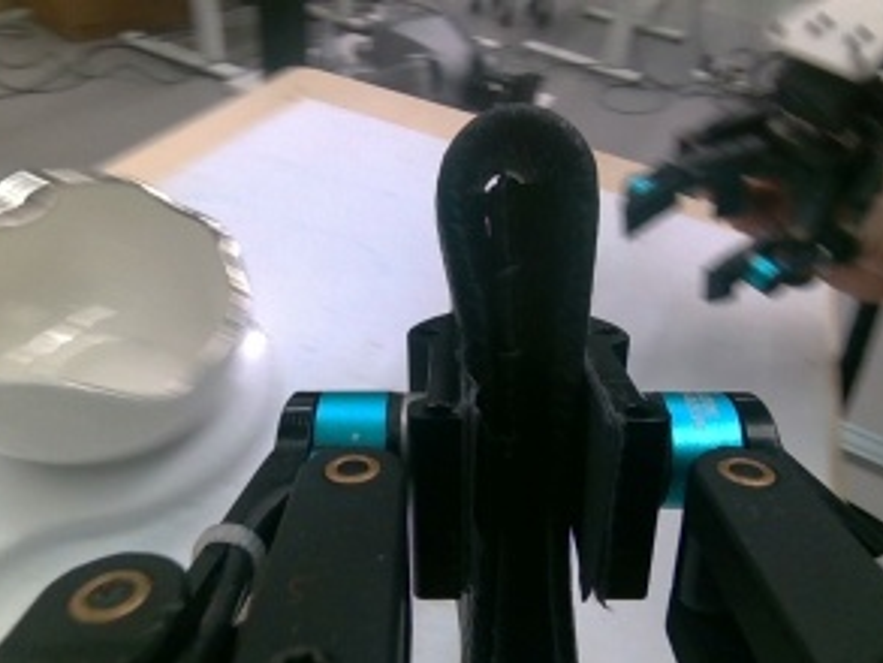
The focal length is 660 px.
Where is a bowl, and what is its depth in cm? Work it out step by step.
Position in the image: (76, 296)
Endpoints: (70, 173), (70, 462)
Apparent span = 462 - 173 = 289 px
Actual span ≈ 12.7 cm
Depth = focal length × actual span / apparent span = 660 × 12.7 / 289 = 29.0 cm
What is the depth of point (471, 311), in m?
0.087
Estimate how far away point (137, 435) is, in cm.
27.6
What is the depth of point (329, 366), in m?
0.383
